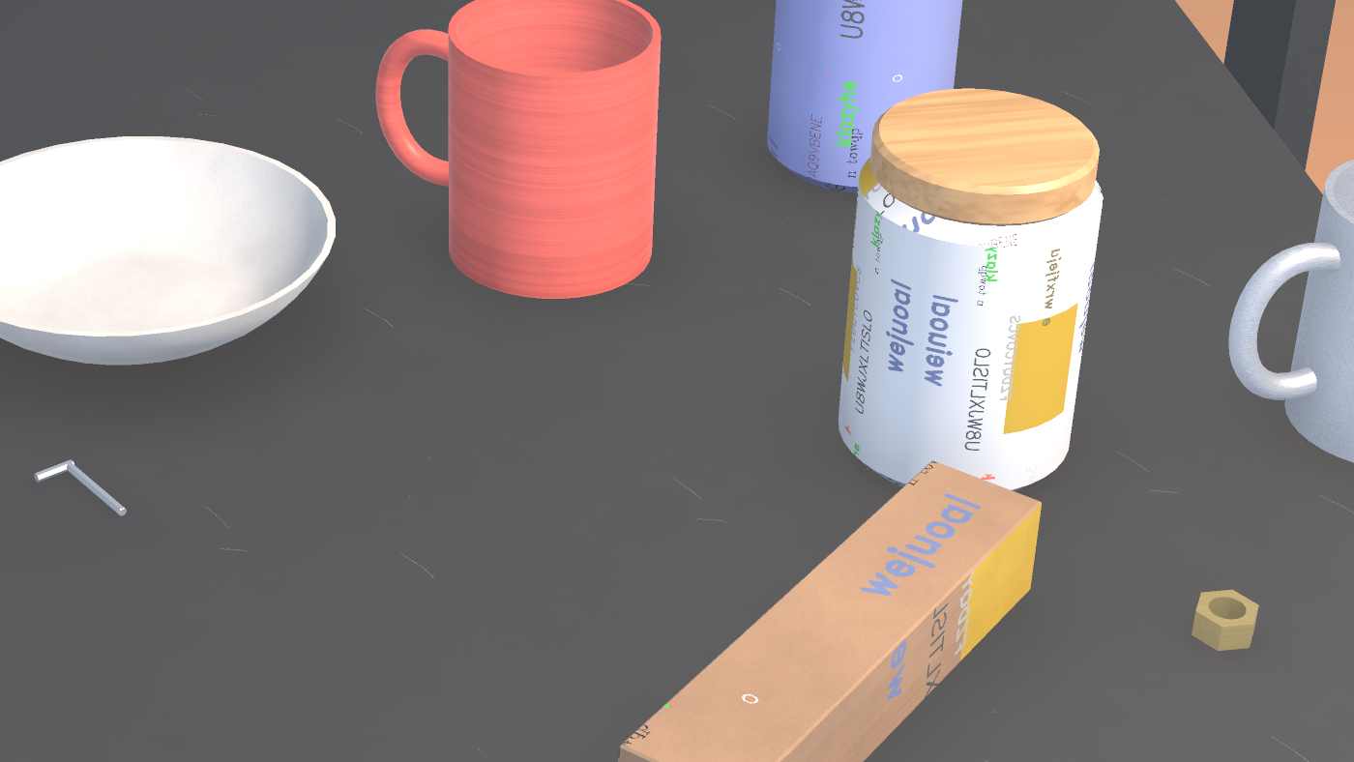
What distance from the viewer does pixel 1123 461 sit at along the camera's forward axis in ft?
3.340

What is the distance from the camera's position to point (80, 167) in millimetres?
1118

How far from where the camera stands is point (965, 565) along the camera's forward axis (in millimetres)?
895

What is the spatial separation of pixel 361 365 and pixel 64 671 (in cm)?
20.5

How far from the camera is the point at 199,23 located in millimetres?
1302

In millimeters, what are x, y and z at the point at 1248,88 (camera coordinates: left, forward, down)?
(-504, 2472, -258)

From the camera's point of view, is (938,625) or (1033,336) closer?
(938,625)

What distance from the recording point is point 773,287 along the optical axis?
3.659 feet

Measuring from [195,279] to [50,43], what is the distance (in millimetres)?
237

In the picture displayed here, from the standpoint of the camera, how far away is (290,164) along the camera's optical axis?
1.187 m

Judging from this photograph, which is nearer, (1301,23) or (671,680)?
(671,680)

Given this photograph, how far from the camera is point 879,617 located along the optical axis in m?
0.869

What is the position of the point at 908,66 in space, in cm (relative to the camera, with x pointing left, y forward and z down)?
(-9.5, 115.2, -12.9)

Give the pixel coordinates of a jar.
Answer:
[969, 286]

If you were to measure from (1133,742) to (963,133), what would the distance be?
217 mm

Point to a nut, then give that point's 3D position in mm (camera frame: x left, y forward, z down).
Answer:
(1224, 620), at (-180, 921, 79)

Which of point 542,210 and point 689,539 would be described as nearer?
point 689,539

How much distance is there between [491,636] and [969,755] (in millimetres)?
161

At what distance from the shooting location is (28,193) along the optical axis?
3.628 ft
